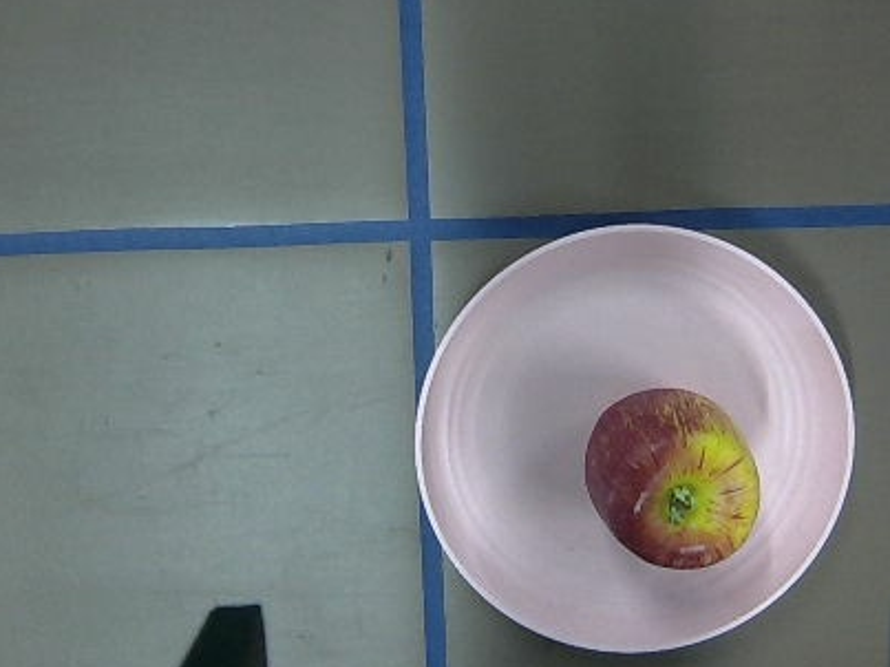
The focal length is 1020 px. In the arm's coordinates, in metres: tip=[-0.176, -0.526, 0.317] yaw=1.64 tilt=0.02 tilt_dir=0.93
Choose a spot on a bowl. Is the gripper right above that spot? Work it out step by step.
Bowl: pixel (606, 314)
Going straight down, the gripper lands at: (508, 304)
Gap right in the image: about 0.046 m
Gap up in the image: about -0.007 m
Image right, in the arm's axes = (cos(yaw), sin(yaw)) = (cos(1.64), sin(1.64)) = (-0.069, 0.998)
Image up, in the arm's axes = (-sin(yaw), cos(yaw)) = (-0.998, -0.069)
Move = gap right * image right + gap up * image up = 0.046 * (-0.069, 0.998) + (-0.007) * (-0.998, -0.069) = (0.004, 0.046) m
Goal = tip + move = (-0.176, -0.526) + (0.004, 0.046) = (-0.172, -0.480) m
Length of the move = sqrt(0.004^2 + 0.046^2) = 0.046 m
Lined up (within 0.02 m)? 0.046 >= 0.02, so no
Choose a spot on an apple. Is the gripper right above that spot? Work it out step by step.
Apple: pixel (670, 464)
Going straight down, the gripper lands at: (508, 304)
Gap right in the image: about 0.063 m
Gap up in the image: about -0.058 m
Image right, in the arm's axes = (cos(yaw), sin(yaw)) = (cos(1.64), sin(1.64)) = (-0.069, 0.998)
Image up, in the arm's axes = (-sin(yaw), cos(yaw)) = (-0.998, -0.069)
Move = gap right * image right + gap up * image up = 0.063 * (-0.069, 0.998) + (-0.058) * (-0.998, -0.069) = (0.054, 0.067) m
Goal = tip + move = (-0.176, -0.526) + (0.054, 0.067) = (-0.122, -0.459) m
Length of the move = sqrt(0.054^2 + 0.067^2) = 0.086 m
Lined up (within 0.02 m)? 0.086 >= 0.02, so no
